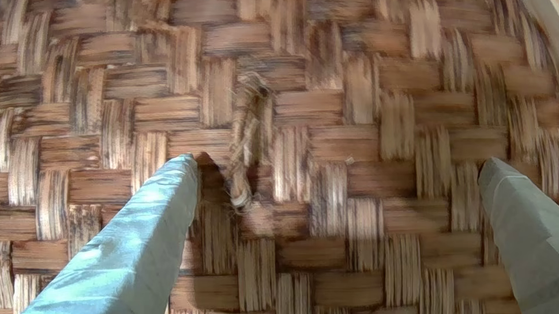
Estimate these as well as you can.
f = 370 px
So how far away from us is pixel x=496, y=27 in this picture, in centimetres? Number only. 14.4
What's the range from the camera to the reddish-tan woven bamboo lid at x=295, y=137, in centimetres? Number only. 13.8
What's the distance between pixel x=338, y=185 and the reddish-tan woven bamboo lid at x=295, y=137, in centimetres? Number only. 2.4
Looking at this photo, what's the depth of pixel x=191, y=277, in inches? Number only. 5.4
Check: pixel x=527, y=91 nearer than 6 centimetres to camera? Nope
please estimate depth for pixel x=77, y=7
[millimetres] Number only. 160
